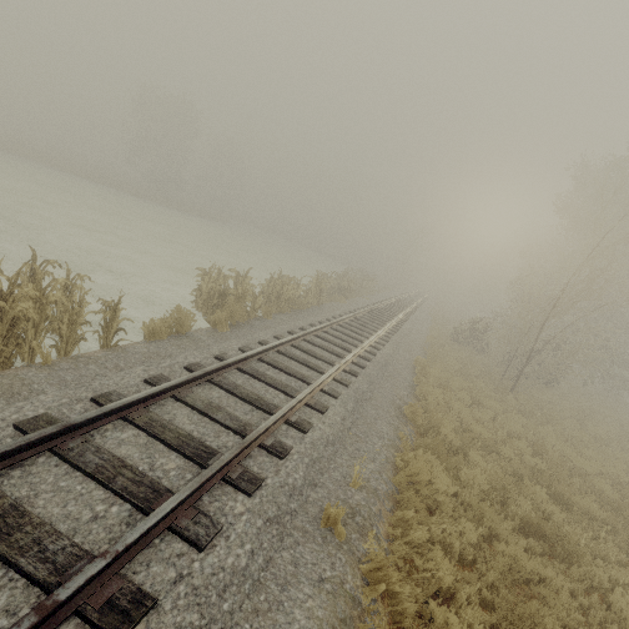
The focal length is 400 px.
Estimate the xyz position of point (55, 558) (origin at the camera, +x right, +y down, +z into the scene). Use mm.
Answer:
(-2025, 1911, 3138)

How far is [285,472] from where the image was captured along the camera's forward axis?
538cm

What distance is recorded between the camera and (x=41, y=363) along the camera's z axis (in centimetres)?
614

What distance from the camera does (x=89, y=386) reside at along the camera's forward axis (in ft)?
18.6

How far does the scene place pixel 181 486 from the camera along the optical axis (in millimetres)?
4441

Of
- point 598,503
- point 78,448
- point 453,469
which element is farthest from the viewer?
point 598,503

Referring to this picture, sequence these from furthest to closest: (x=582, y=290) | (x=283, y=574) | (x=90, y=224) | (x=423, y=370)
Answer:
1. (x=90, y=224)
2. (x=582, y=290)
3. (x=423, y=370)
4. (x=283, y=574)

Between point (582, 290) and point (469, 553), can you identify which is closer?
point (469, 553)

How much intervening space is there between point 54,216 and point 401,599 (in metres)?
21.6

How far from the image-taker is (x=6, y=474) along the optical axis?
376 centimetres

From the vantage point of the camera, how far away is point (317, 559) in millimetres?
4357

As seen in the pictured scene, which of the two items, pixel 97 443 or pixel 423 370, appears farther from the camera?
pixel 423 370

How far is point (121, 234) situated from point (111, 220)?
12.8 ft

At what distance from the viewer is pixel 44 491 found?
3.74 meters

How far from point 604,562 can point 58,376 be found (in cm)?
993

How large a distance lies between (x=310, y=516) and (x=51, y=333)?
641 centimetres

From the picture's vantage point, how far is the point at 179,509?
4.00 metres

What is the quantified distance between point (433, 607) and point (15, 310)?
688 cm

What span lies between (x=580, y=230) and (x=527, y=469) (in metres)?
22.5
